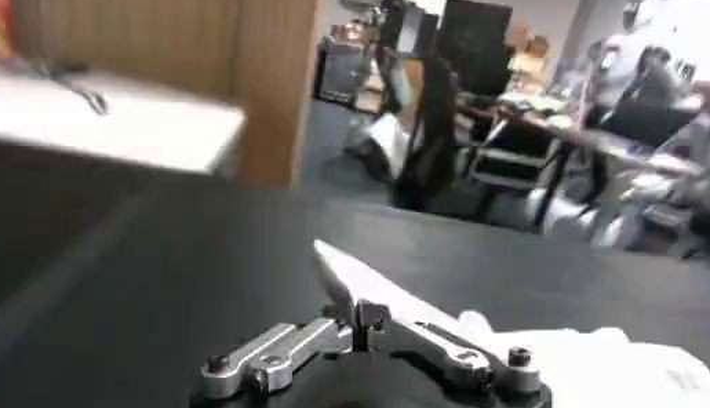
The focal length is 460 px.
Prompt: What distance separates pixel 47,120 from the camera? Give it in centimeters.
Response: 68.2 centimeters

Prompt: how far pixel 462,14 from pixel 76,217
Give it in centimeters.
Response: 228.1 centimeters

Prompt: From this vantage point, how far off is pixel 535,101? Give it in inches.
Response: 94.5 inches

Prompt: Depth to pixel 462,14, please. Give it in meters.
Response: 2.316 meters

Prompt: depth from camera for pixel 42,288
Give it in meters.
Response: 0.313 meters

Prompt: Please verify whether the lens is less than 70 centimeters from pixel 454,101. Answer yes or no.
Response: No

